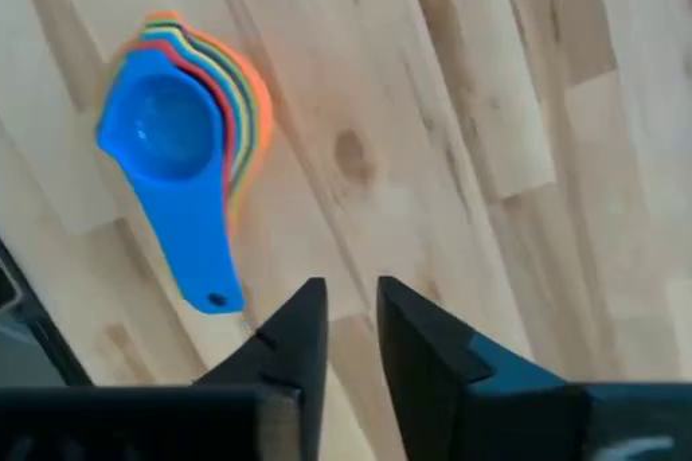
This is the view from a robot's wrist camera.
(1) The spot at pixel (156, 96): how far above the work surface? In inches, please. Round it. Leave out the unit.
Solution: 3
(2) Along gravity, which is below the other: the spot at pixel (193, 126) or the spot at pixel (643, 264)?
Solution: spot at pixel (643, 264)
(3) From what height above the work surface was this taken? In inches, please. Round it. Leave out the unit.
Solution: 10
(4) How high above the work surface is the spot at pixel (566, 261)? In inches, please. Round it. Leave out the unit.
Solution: 0
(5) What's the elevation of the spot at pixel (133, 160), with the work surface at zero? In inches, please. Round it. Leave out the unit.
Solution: 3
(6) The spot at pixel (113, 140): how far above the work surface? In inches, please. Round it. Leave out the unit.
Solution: 3
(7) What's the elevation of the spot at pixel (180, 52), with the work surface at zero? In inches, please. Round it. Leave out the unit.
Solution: 3
